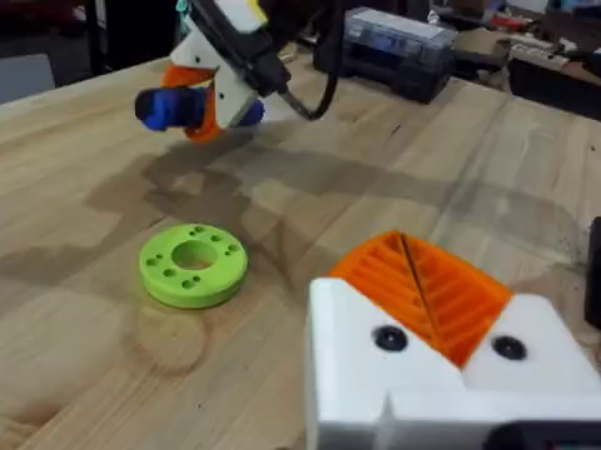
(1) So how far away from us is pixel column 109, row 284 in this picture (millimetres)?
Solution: 366
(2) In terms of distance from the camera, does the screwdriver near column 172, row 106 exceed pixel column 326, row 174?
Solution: No.
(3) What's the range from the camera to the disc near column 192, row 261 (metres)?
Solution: 0.395
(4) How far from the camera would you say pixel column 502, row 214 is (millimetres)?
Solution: 545
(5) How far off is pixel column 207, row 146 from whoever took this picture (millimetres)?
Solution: 571
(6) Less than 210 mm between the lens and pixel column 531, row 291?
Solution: No.
